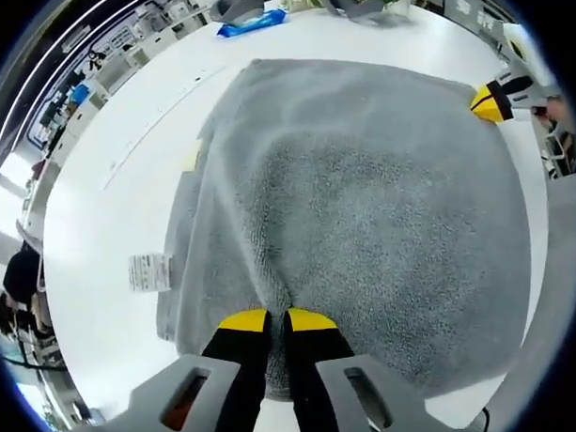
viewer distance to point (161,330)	128 millimeters
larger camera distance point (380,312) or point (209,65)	point (209,65)
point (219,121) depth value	182 millimeters
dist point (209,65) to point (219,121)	221 millimeters
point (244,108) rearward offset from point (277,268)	57 millimeters
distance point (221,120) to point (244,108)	27 millimeters
